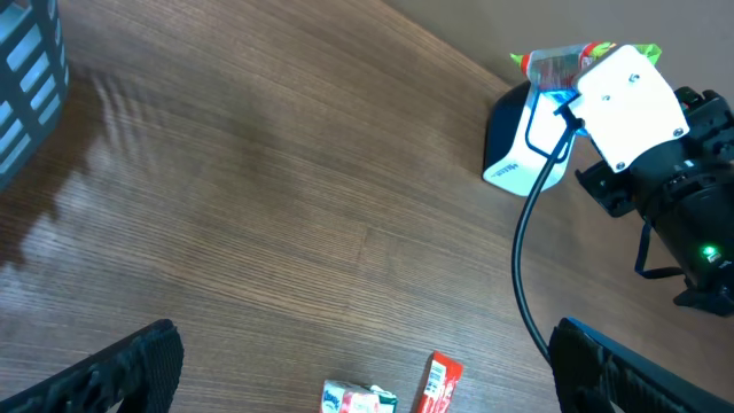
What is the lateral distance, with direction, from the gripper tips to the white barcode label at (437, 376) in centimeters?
Right by 6.9cm.
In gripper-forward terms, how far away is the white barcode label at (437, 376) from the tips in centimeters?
18.5cm.
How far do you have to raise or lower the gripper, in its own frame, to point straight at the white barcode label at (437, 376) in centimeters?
Down by 23.9cm.
